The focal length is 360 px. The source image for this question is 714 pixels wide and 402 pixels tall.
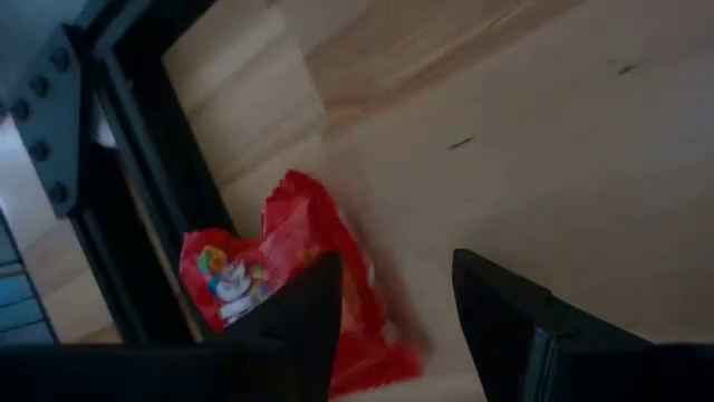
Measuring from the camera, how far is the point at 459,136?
105mm

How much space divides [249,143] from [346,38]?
5.3cm

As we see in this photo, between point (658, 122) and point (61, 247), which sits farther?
point (61, 247)

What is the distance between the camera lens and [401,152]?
113 mm

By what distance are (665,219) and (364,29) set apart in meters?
0.10

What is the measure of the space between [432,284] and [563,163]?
0.05 m

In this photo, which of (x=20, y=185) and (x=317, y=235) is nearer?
(x=317, y=235)

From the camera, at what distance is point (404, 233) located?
0.12m

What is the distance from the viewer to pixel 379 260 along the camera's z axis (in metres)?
0.12

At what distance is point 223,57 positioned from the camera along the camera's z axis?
13.5 cm

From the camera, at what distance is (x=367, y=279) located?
116mm

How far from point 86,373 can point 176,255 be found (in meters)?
0.11

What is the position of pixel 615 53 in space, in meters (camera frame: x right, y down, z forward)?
(0.061, -0.036, 0.086)

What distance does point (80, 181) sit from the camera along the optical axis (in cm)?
15.1

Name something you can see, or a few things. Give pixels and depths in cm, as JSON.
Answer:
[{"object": "single red candy", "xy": [279, 262], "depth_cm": 10.9}]

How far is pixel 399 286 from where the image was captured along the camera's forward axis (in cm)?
12.1

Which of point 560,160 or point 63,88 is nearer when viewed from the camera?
point 560,160

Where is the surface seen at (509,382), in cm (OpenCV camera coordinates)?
(3.0, 3.6, 7.3)
